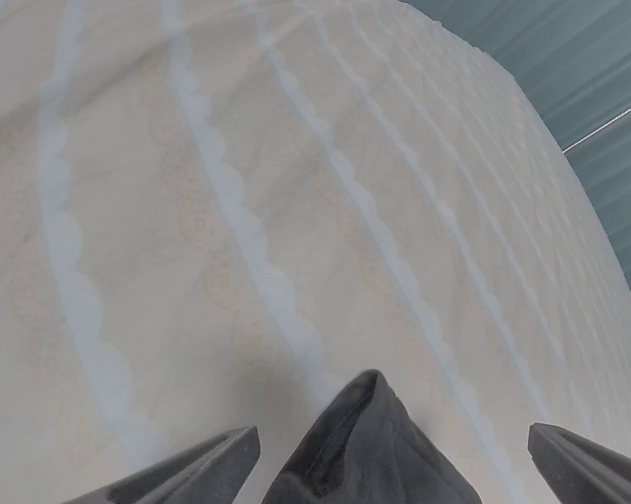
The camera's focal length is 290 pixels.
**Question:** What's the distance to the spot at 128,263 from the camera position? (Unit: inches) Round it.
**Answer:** Looks like 5 inches.

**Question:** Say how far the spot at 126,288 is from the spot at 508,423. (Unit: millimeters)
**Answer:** Somewhere around 238 millimeters.

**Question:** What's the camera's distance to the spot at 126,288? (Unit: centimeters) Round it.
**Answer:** It's roughly 11 centimeters from the lens.

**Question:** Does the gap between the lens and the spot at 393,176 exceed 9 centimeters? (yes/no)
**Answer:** Yes

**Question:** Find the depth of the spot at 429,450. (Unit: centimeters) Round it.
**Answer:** I'd say 12 centimeters.

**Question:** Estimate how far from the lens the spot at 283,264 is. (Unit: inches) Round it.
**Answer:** Depth: 6 inches.

